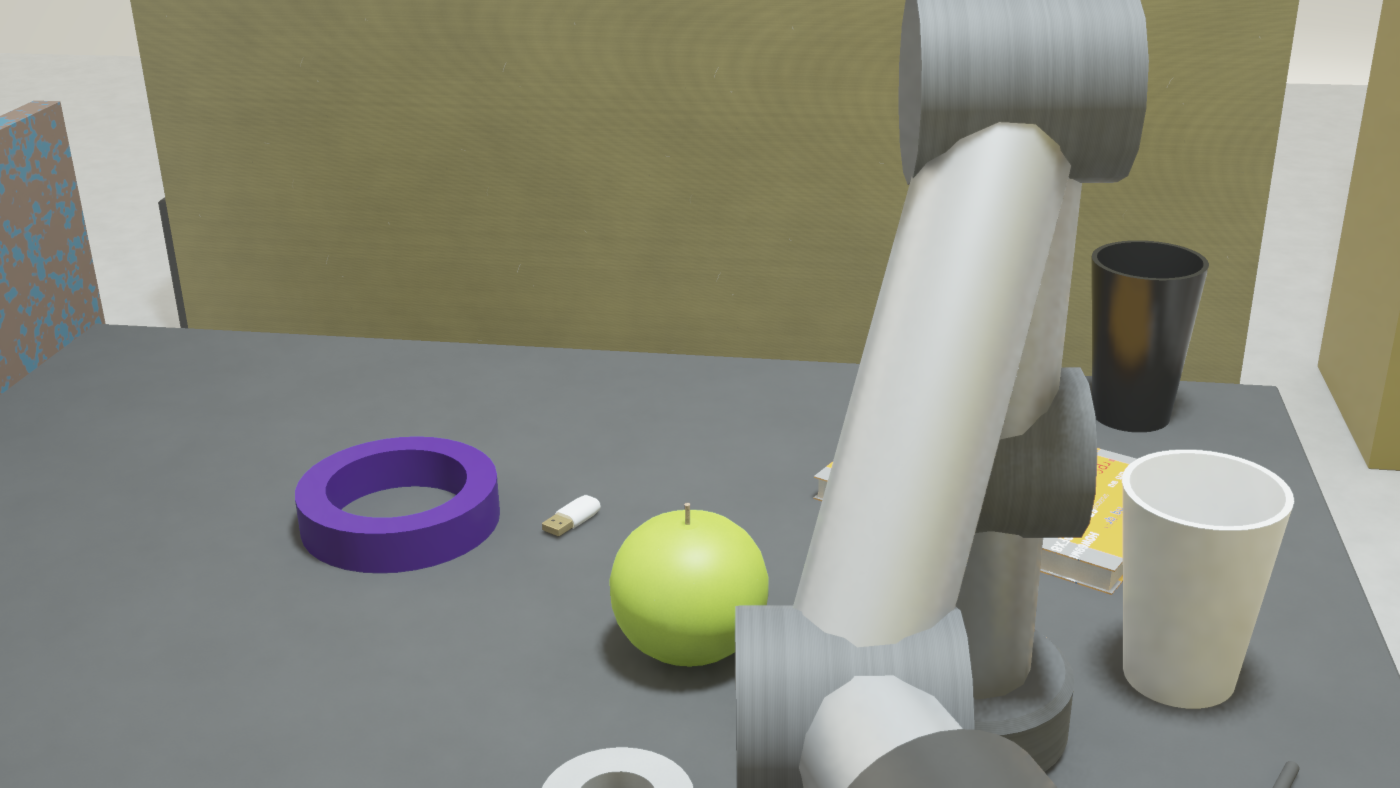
Distance of the point at <959, 734> from the lens? I need it in centimeters. 42.0
What is the range offset of the point at <1113, 507> behind the point at <851, 761>? I need it in centimeters. 35.5
Tell me how far into the scene the plug seen at <571, 515> sits, measured from the camera. I need it in centimeters. 80.9
Guess how far the cup seen at <1141, 329> is from the lens. I need it in centimeters. 87.0
